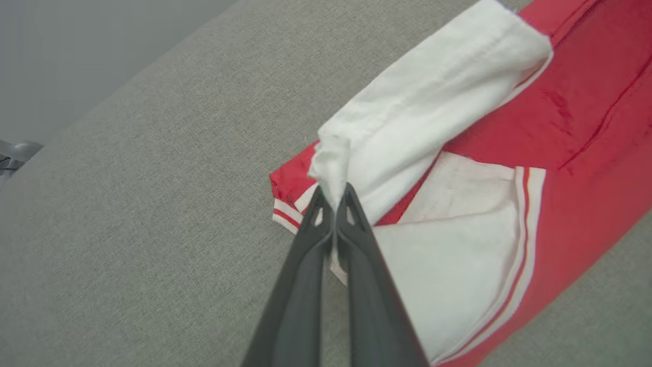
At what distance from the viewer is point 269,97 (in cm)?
23.2

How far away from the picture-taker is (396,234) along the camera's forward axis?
0.156m

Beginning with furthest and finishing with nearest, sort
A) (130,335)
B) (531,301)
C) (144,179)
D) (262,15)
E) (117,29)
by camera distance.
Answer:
(117,29)
(262,15)
(144,179)
(130,335)
(531,301)

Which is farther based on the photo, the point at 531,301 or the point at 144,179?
the point at 144,179

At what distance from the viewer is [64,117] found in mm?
475

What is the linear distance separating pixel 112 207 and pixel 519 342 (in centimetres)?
31.5

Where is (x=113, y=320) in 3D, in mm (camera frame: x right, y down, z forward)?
(-158, 102, 197)

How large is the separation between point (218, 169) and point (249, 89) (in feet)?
0.258

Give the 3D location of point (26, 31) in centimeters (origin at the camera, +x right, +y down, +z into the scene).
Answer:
(-43.5, -22.0, 35.2)

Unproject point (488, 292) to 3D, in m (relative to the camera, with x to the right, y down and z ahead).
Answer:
(0.087, 0.058, 0.145)

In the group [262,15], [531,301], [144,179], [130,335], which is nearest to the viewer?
[531,301]

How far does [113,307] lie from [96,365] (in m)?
0.041

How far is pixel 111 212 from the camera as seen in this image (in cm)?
22.5

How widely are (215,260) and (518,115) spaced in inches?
9.51

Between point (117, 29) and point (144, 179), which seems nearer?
point (144, 179)

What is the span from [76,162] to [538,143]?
402 mm

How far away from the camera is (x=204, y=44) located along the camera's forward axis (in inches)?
11.11

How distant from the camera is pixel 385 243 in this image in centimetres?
15.4

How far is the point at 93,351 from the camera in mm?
193

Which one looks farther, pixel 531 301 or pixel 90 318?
pixel 90 318

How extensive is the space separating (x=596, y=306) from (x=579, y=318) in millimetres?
14

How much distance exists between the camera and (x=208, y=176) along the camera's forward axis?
0.218 metres

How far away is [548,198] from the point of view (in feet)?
0.554
